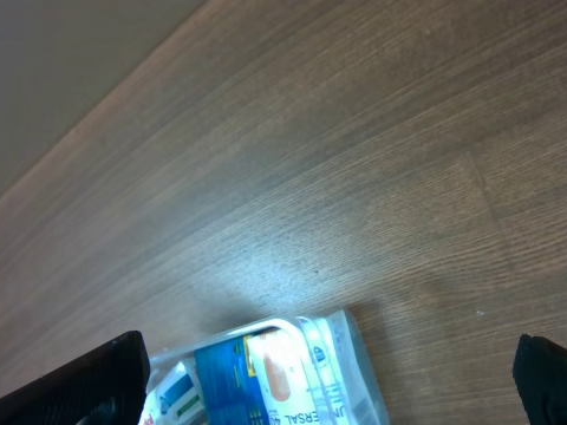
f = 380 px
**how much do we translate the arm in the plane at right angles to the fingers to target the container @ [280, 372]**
Left by 4.9 centimetres, then down by 17.0 centimetres.

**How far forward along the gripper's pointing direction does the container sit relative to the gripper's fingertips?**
14.9 centimetres.

